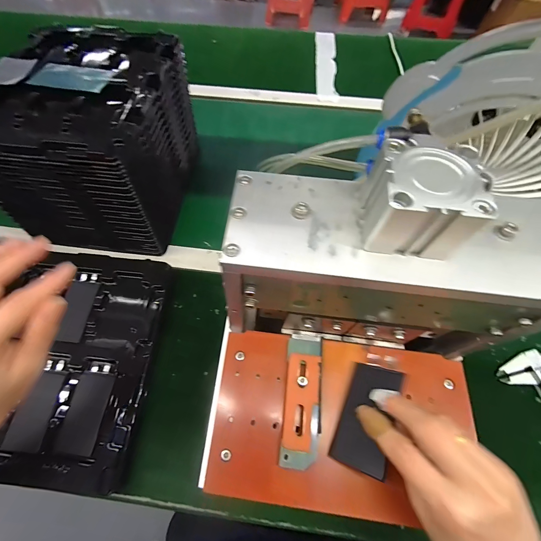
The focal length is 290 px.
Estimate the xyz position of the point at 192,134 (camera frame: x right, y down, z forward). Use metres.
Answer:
(-0.145, -0.247, 0.527)

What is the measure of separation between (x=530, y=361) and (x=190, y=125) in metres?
0.621

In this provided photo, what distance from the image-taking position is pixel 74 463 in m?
0.284

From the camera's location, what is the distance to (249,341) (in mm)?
287

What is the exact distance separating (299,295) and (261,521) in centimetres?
28.0

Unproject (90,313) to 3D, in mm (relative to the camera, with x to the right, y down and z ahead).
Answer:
(-242, 58, 364)

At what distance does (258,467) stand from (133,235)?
34.1 centimetres

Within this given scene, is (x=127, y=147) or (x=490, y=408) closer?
(x=127, y=147)

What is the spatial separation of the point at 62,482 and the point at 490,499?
37.0 centimetres

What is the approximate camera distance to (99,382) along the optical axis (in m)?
0.327

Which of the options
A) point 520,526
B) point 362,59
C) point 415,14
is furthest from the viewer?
point 415,14

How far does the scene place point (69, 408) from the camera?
0.309m

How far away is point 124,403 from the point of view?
1.039 feet

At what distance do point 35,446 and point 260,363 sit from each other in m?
0.263

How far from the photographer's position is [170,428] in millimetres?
346

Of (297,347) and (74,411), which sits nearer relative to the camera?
(297,347)

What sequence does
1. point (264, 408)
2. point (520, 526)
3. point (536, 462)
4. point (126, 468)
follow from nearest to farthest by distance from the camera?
point (520, 526) → point (264, 408) → point (126, 468) → point (536, 462)

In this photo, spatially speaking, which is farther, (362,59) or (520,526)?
(362,59)

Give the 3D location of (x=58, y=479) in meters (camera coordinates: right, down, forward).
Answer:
(-0.223, 0.220, 0.277)

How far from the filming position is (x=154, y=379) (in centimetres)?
36.1

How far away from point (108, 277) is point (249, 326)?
225 mm

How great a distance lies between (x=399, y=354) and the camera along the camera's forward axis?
293mm

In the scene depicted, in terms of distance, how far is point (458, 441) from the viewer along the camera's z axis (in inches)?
8.01
